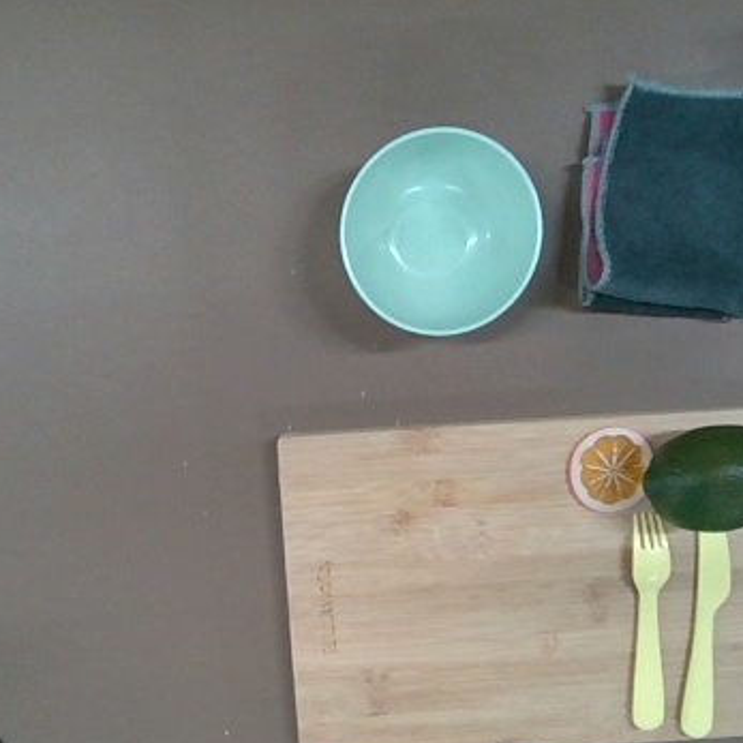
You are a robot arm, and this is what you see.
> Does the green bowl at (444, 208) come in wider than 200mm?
No.
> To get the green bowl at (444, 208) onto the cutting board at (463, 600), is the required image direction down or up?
Down.
